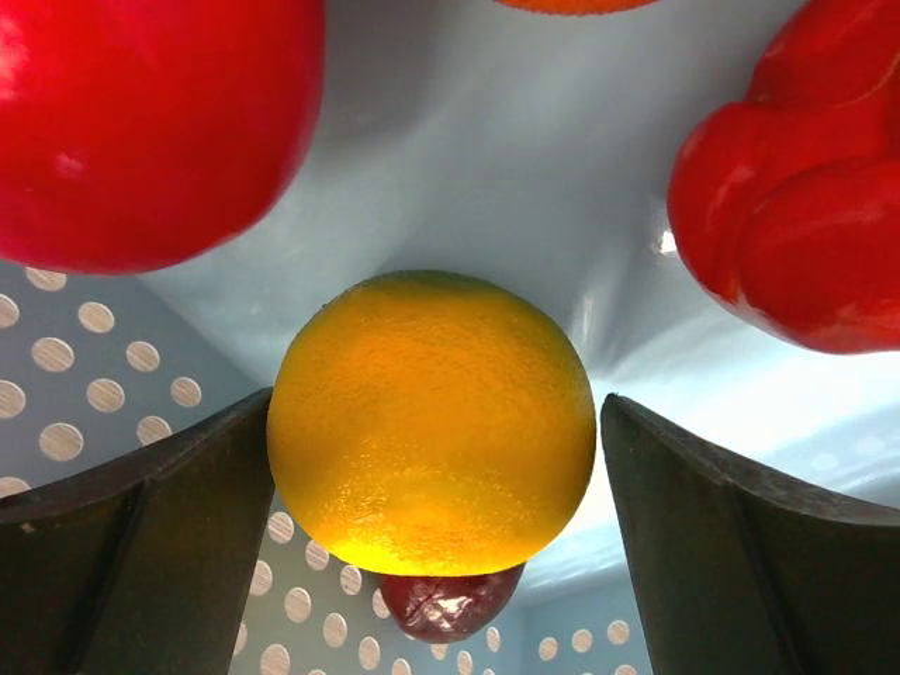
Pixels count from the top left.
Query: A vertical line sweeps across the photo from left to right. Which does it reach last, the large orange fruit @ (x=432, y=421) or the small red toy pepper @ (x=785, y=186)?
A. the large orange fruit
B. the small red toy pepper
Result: B
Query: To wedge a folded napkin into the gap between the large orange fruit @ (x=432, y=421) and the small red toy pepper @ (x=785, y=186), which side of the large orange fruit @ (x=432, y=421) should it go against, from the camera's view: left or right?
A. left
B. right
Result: B
